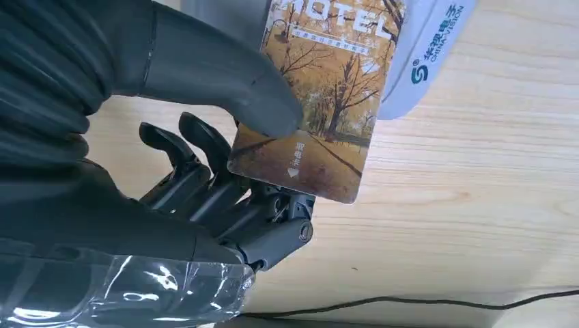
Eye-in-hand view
What's the camera's distance to the point at <536, 301>? Measure in centimetres. Just the number.
Answer:
32.8
What depth does the camera see the point at <489, 304> at? Measure in centimetres. Just the number.
Answer:
34.7
